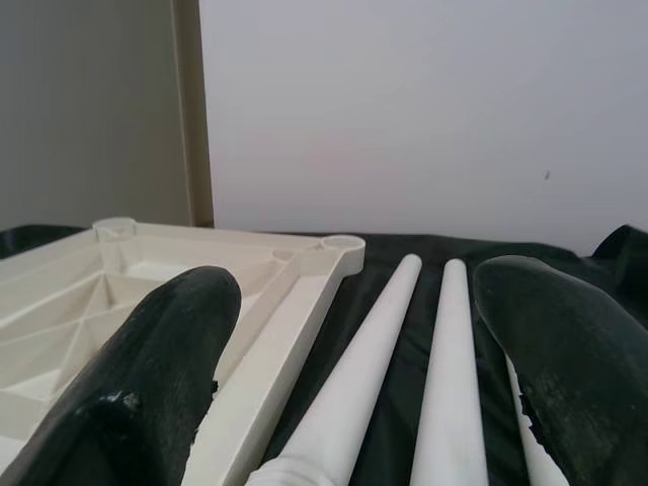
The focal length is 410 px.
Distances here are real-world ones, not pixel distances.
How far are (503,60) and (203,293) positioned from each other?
584 mm

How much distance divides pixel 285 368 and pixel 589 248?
0.511 metres

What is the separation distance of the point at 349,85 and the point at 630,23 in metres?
0.350

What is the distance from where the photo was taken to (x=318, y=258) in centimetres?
45.0

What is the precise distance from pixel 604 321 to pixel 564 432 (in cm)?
2.0

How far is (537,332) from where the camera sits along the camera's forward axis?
76 mm

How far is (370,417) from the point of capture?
237 millimetres

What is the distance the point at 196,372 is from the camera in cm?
7.2

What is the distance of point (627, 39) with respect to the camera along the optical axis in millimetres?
509

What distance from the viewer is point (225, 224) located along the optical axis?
2.231ft

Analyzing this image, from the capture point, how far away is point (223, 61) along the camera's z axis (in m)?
0.616

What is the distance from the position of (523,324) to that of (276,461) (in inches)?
5.80

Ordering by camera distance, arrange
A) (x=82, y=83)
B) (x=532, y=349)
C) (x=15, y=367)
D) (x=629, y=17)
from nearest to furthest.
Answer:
(x=532, y=349) → (x=15, y=367) → (x=629, y=17) → (x=82, y=83)

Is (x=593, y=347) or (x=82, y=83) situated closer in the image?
(x=593, y=347)

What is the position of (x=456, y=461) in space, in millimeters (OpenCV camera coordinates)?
(62, 106, 193)

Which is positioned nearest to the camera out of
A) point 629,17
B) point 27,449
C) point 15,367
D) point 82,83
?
point 27,449

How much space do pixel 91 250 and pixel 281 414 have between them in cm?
32.7

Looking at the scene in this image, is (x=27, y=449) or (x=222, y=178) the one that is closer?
(x=27, y=449)

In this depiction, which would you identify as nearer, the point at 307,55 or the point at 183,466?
the point at 183,466

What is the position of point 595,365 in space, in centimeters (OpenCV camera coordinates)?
(4.1, 2.0, 6.3)

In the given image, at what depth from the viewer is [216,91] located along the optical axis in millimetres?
631

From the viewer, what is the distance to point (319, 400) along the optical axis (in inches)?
9.17

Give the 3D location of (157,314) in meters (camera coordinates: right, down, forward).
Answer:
(-0.028, 0.013, 0.069)
